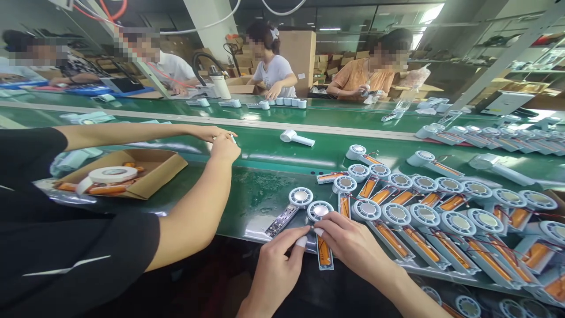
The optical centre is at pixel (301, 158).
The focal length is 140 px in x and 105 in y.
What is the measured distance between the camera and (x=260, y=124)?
77.2 centimetres

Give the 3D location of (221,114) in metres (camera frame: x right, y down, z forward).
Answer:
(-0.724, -0.531, 1.268)

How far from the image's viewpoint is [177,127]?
0.497 m

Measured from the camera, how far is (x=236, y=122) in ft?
2.412

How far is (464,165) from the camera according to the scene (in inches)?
21.38

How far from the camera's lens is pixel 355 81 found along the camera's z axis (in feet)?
3.336

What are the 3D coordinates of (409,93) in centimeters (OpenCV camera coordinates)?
(71.9, -57.3, 92.8)

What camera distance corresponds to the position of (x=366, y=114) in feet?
3.765

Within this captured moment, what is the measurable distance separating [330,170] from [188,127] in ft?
1.811

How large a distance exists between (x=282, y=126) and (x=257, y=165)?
0.336m

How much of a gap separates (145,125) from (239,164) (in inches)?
13.88

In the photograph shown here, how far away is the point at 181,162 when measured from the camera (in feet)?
1.566

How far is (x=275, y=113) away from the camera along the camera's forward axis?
3.481 feet

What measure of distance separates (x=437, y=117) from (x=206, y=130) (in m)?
1.348

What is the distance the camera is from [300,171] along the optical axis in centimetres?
47.8

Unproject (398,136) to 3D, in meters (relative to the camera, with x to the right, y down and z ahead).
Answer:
(0.472, -0.145, 0.677)
